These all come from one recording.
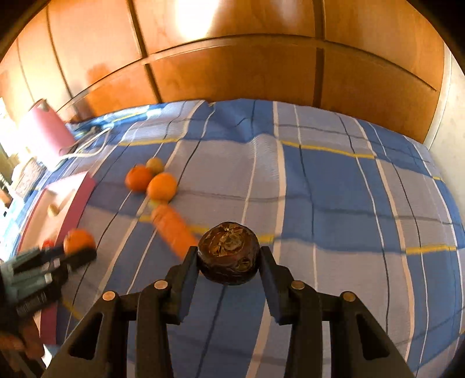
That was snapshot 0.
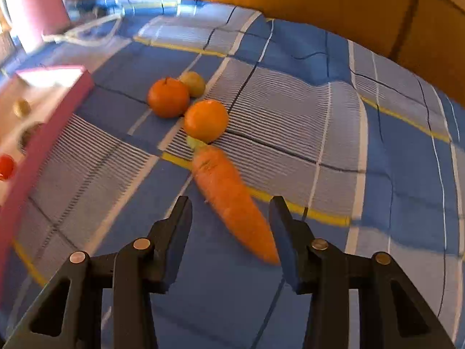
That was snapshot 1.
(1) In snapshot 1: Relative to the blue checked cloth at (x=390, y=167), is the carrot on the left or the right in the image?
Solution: Left.
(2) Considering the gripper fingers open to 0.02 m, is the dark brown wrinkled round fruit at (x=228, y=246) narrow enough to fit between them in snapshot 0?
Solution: No.
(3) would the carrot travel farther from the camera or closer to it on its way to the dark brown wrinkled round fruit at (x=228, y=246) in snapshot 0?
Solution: Closer.
